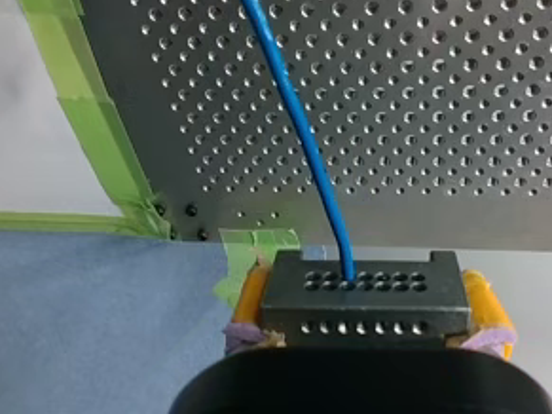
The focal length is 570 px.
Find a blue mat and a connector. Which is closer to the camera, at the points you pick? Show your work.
Blue mat: at (69, 319), depth: about 64.8 cm
Connector: at (363, 295), depth: about 11.5 cm
Comparison: 11.5 < 64.8
Answer: connector
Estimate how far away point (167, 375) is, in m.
0.68
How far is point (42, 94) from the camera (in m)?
0.43
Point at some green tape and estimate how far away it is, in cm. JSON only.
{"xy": [97, 130], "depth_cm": 44.4}
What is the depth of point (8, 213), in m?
0.54
